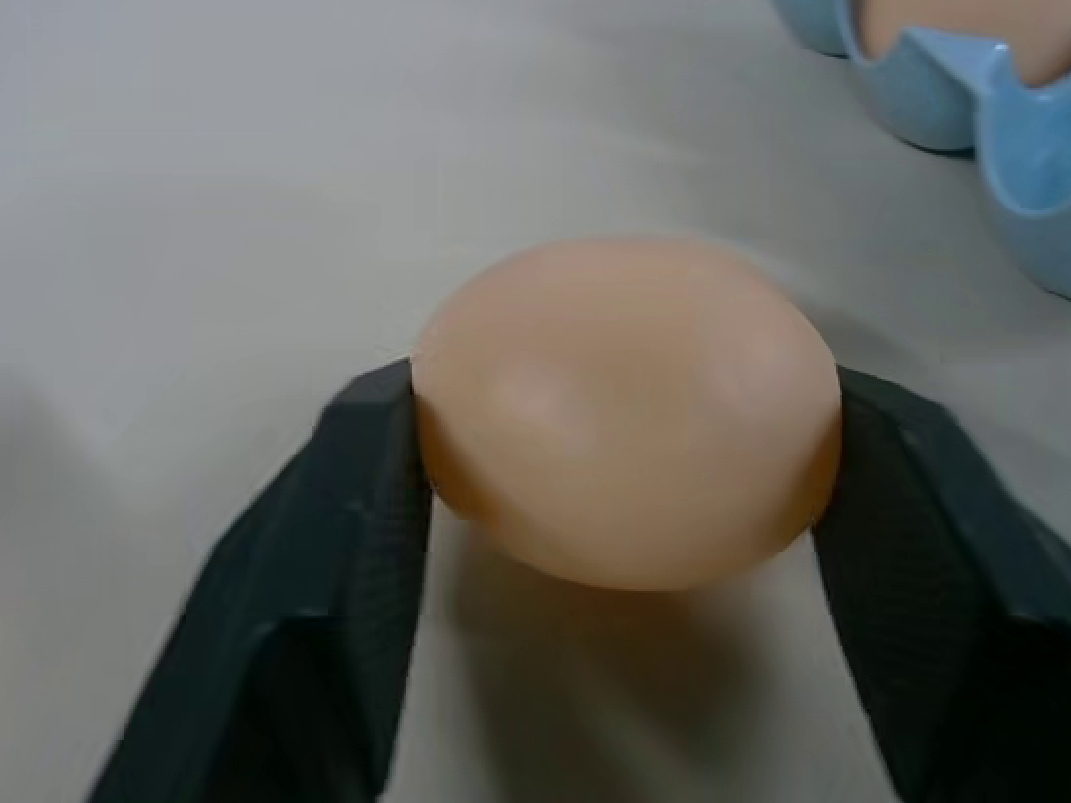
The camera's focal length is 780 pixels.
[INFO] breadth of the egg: 0.046 m
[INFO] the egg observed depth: 0.079 m
